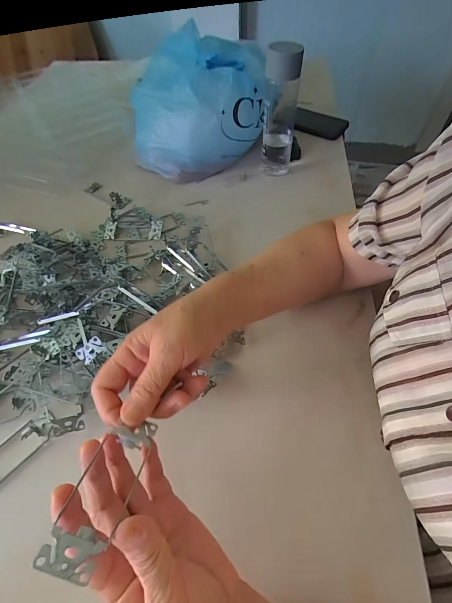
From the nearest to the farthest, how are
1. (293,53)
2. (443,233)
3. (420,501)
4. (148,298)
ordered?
1. (420,501)
2. (443,233)
3. (148,298)
4. (293,53)

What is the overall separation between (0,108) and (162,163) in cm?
46.8

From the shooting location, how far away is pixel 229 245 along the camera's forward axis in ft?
2.071

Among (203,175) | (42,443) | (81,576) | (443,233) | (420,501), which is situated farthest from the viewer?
(203,175)

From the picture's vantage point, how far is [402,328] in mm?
266

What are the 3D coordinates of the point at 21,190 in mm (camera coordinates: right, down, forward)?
(-400, -217, 596)

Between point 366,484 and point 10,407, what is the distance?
41.8 centimetres

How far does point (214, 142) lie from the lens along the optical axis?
57.7 cm

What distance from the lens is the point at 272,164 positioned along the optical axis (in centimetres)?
61.4

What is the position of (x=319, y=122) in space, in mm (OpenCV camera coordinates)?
(210, -402, 684)

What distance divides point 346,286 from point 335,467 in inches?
9.00

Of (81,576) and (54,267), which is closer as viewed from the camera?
(81,576)

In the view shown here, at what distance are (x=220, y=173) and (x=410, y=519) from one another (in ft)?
1.998

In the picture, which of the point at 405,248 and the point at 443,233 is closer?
the point at 443,233

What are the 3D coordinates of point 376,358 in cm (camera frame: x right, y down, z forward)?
(14.2, 5.4, 28.9)

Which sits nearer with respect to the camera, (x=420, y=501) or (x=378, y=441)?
(x=420, y=501)

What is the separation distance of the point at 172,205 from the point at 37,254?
0.810 ft

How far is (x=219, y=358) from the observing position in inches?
15.45

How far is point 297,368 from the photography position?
383 millimetres

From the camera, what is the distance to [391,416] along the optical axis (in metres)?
0.264

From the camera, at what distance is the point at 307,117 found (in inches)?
25.48

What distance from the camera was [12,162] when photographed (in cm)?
64.5

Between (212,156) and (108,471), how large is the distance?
0.557 meters
